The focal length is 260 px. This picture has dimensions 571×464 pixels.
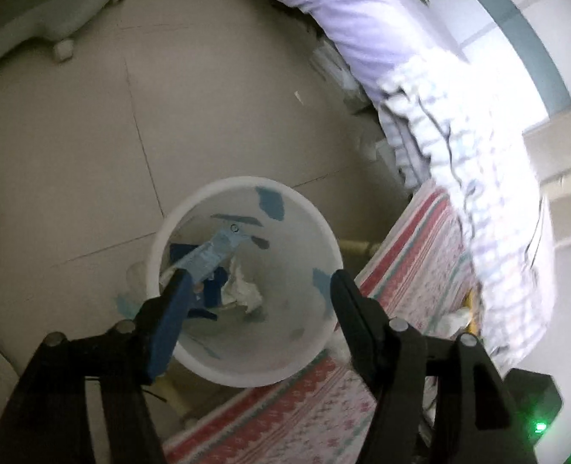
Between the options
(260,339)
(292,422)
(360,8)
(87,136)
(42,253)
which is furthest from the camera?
(360,8)

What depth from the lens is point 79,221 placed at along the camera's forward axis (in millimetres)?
369

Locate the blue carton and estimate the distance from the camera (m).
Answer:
(209, 253), 0.291 m

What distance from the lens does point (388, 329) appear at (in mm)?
78

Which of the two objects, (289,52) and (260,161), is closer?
(260,161)

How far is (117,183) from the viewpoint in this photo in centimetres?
41.8

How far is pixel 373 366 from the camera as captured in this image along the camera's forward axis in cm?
6.9

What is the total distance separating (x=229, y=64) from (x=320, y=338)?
2.275 ft

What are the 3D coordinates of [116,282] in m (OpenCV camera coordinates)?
(-0.297, 0.096, 0.391)

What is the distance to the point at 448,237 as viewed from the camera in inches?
15.72

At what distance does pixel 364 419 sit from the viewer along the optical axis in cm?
24.4

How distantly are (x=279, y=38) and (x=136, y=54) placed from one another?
0.506 meters

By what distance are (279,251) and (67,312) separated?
0.394 meters

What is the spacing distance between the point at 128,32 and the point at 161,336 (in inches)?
30.32

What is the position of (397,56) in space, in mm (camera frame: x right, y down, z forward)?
(252, -363, 430)

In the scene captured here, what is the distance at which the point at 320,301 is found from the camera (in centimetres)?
25.9

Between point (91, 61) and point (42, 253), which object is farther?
point (91, 61)

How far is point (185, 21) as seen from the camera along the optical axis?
21.63 inches
